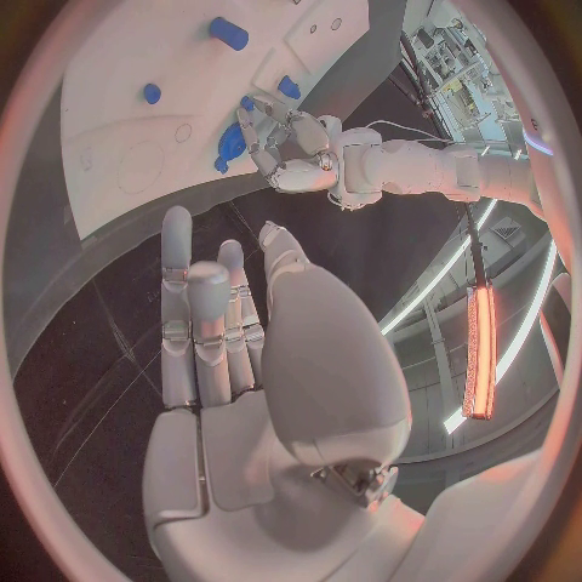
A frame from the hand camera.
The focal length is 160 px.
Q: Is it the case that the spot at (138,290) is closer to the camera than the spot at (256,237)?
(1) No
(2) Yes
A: 2
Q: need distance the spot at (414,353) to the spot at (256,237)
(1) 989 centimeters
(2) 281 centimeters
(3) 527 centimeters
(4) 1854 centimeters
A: 2
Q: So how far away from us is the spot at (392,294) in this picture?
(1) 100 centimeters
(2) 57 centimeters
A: 1
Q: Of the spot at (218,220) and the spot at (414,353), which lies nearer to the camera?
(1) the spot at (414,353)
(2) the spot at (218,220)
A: 2
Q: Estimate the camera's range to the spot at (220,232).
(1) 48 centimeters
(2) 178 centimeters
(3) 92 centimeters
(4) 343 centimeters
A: 3
